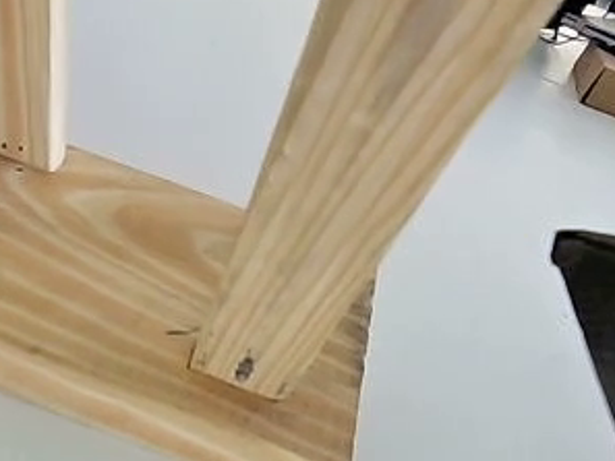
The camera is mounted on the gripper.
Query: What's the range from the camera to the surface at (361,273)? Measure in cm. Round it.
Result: 17 centimeters
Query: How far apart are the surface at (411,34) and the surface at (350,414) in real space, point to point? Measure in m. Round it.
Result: 0.14 meters
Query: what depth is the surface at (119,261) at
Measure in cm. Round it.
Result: 24 centimeters
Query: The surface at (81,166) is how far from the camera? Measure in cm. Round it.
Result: 28 centimeters
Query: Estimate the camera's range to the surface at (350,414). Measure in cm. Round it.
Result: 22 centimeters
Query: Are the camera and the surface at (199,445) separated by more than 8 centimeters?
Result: yes
